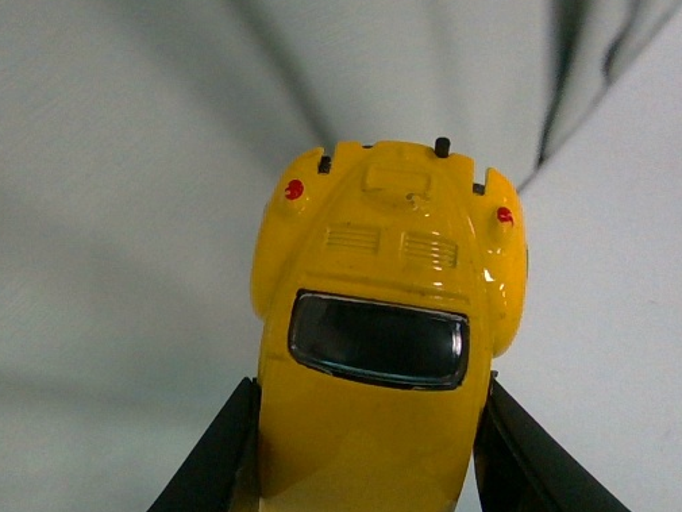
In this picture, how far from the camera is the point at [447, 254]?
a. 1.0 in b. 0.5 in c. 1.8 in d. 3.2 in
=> d.
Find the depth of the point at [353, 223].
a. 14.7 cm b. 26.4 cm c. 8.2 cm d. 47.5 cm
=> c.
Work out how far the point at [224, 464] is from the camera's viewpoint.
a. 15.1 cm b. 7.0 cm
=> b.
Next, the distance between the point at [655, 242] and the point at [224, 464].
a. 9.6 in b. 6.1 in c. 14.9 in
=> c.
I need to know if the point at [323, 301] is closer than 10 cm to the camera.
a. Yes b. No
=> a.
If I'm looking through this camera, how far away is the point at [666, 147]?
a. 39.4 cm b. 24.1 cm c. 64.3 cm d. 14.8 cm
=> a.
